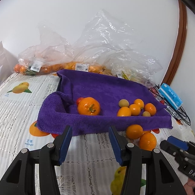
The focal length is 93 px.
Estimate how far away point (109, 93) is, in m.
0.286
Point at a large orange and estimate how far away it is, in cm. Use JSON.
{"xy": [89, 106], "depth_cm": 16.5}
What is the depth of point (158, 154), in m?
0.056
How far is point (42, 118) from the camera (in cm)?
14.4
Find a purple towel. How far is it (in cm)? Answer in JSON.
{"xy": [103, 90], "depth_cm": 29.9}
